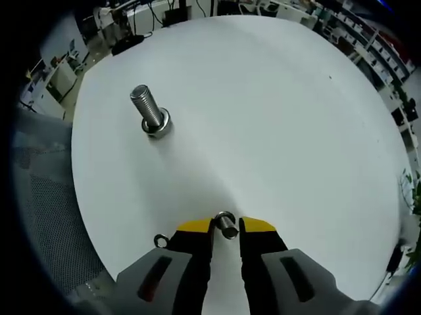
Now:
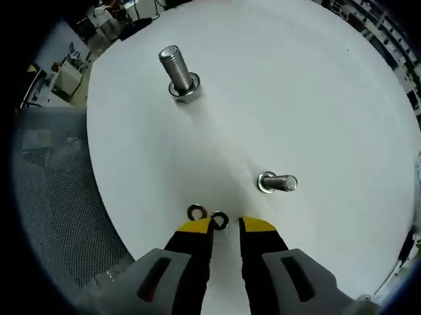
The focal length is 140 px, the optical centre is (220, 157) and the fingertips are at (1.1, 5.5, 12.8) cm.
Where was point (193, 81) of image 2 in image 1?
[164, 117]
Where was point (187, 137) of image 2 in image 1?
[156, 172]
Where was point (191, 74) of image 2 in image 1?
[162, 110]
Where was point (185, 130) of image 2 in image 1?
[155, 165]
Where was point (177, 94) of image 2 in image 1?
[148, 130]
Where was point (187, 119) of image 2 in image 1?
[159, 154]
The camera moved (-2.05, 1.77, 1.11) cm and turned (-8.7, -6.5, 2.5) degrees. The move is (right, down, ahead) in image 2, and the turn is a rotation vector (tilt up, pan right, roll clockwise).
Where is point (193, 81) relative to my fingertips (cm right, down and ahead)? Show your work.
In image 1: (164, 117)
Lens distortion: too large to triangulate
Estimated depth ≈ 13.3 cm
Right of the camera ≈ -2.9 cm
Down from the camera ≈ -8.2 cm
Offset = (right, down, depth) - fingertips = (-2.9, -8.2, 13.3) - (1.1, 5.5, 12.8) = (-4.0, -13.7, 0.5) cm
Between the fingers? no
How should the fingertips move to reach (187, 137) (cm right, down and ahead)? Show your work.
In image 1: (156, 172)
Lens distortion: too large to triangulate
Estimated depth ≈ 14.1 cm
Right of the camera = (x - centre x) * depth / focal length = (187 - 220) * 14.1 / 140 = -3.3 cm
Down from the camera = (y - centre y) * depth / focal length = (137 - 157) * 14.1 / 140 = -2.0 cm
Offset = (right, down, depth) - fingertips = (-3.3, -2.0, 14.1) - (1.1, 5.5, 12.8) = (-4.4, -7.5, 1.3) cm
Between the fingers? no
